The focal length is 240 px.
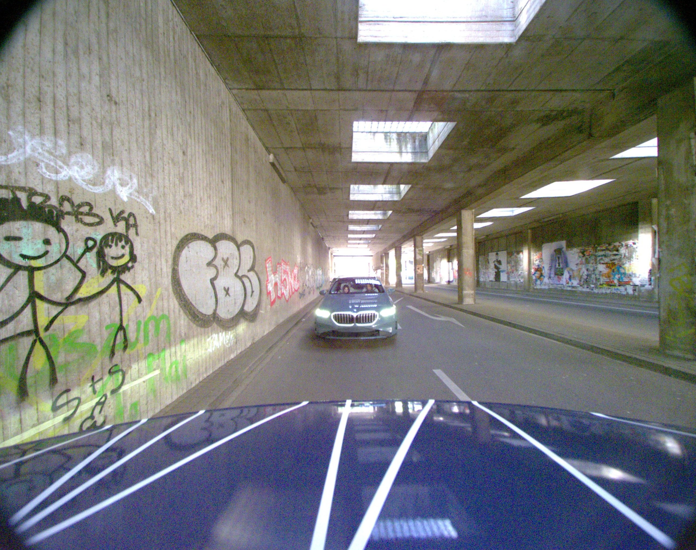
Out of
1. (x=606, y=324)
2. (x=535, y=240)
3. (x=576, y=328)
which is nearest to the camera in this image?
(x=576, y=328)

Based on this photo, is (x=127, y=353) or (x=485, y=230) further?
(x=485, y=230)

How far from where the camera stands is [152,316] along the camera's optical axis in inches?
105

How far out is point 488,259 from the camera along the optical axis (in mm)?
23169

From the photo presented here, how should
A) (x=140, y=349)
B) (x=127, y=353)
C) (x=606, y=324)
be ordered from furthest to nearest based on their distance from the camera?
(x=606, y=324), (x=140, y=349), (x=127, y=353)

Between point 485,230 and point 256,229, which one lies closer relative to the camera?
point 256,229

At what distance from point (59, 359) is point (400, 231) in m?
18.1

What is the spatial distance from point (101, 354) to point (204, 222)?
220 centimetres

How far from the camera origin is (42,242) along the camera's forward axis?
1719 millimetres

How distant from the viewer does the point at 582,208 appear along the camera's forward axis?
43.8 ft

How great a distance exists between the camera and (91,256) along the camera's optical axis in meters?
2.06

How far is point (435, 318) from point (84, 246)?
28.9 ft

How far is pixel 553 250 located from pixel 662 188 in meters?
14.6

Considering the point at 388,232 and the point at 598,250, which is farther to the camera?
the point at 388,232

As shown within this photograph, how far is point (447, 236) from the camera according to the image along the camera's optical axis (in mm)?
22456

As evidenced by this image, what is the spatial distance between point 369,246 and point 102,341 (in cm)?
2700

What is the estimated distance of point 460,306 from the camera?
10738mm

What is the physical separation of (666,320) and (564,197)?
980cm

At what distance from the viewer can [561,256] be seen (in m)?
15.2

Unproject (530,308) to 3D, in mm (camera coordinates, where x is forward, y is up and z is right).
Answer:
(10508, -1334, 7794)

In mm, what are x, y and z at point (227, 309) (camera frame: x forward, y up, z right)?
(4310, -557, -2152)

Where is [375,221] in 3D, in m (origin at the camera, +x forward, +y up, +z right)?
(15.09, 3.44, 1.61)

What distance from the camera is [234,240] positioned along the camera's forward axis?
15.2 feet
